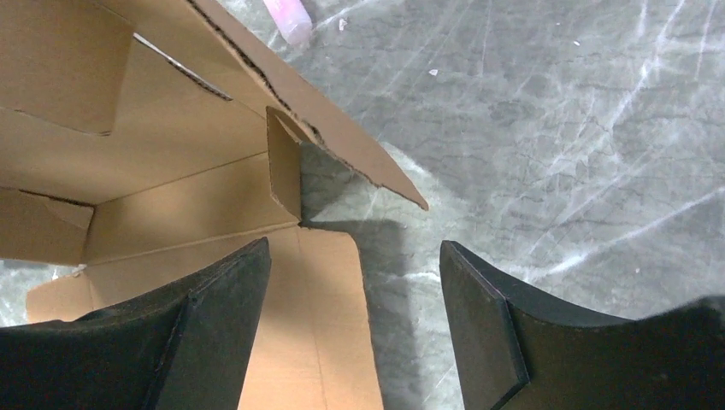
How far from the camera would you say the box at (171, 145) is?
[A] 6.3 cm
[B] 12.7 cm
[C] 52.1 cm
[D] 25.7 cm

[D] 25.7 cm

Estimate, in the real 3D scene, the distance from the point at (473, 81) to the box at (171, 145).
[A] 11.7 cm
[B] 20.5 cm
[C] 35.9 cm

[B] 20.5 cm

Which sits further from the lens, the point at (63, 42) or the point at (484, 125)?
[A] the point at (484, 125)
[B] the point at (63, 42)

[A] the point at (484, 125)

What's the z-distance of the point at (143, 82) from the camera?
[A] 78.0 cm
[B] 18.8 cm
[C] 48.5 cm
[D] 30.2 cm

[B] 18.8 cm

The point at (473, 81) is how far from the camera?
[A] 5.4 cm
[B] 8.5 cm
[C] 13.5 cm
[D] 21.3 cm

[D] 21.3 cm

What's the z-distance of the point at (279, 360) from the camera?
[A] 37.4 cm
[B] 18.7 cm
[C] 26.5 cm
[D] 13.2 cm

[C] 26.5 cm

